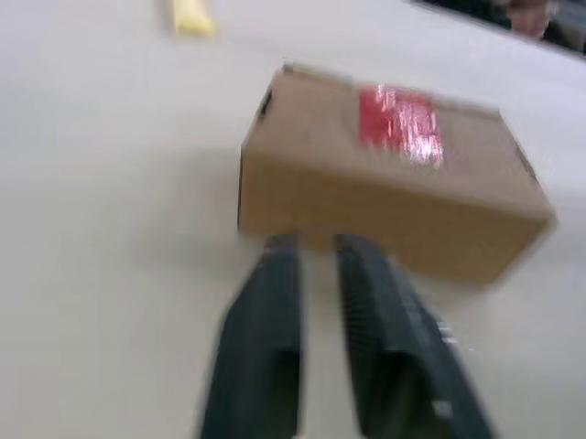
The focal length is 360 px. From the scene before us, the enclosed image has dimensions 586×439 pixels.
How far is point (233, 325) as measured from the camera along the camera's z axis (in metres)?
0.064

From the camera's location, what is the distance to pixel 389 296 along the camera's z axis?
66mm

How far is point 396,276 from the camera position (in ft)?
0.232
